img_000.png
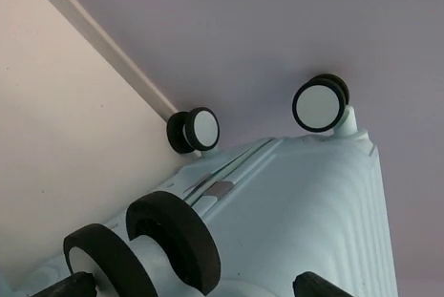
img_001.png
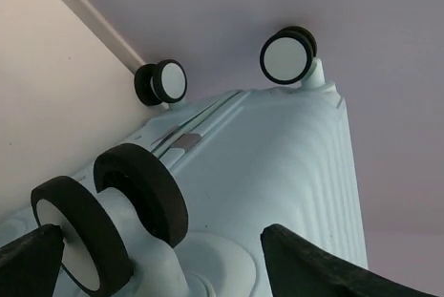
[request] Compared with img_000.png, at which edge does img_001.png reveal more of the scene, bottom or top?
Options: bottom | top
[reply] bottom
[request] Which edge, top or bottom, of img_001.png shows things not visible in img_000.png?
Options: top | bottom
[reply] bottom
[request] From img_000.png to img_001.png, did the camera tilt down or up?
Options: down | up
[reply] down
